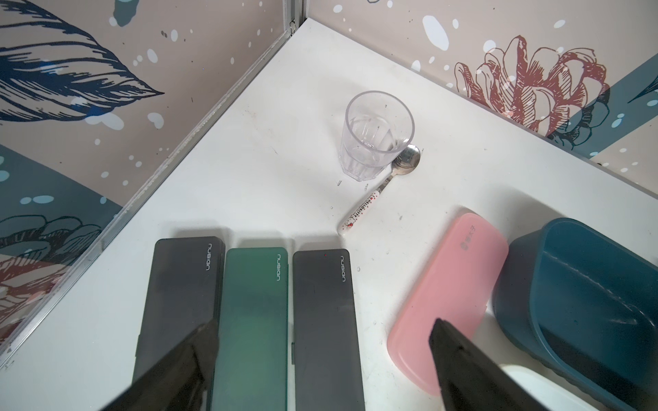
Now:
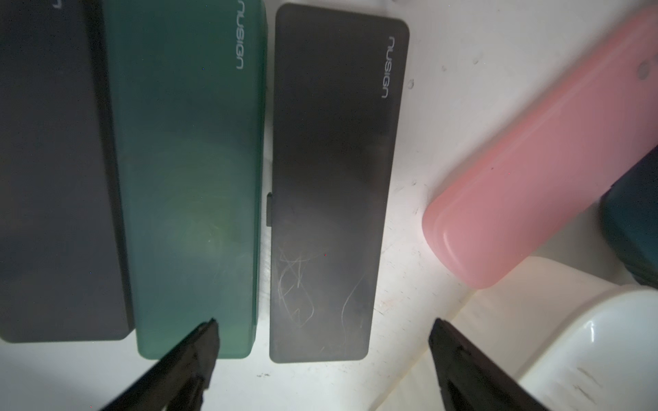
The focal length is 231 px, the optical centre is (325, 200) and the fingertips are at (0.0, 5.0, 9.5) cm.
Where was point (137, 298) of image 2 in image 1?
out of view
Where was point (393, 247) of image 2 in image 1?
[374, 373]
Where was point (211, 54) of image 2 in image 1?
[266, 277]
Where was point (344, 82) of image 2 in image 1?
[324, 277]
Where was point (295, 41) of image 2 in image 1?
[301, 265]
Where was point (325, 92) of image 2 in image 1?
[316, 284]
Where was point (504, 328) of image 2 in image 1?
out of view
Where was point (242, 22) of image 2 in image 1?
[279, 261]
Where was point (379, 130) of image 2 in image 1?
[345, 297]
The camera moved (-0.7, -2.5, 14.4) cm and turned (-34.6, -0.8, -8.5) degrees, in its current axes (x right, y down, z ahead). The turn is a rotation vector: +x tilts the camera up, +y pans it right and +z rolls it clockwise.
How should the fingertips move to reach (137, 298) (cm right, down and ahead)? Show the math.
Match in image 1: out of view, so can't triangulate
Depth by eye ≈ 13.1 cm
Right of the camera ≈ -10.6 cm
Down from the camera ≈ 5.2 cm
Offset = (right, down, depth) - fingertips = (-10.6, 5.2, 13.1) - (0.0, 5.0, 9.5) = (-10.6, 0.2, 3.6) cm
Is that point where the fingertips would close? no
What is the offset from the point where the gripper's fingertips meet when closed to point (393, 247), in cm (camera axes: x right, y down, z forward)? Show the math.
Match in image 1: (374, 373)
Lens distortion: small, but non-square pixels can throw off triangulation
Depth by eye ≈ 17.4 cm
Right of the camera ≈ 5.2 cm
Down from the camera ≈ 3.3 cm
Offset = (right, down, depth) - fingertips = (5.2, 3.3, 17.4) - (0.0, 5.0, 9.5) = (5.2, -1.7, 7.9) cm
Is that point where the fingertips would close? no
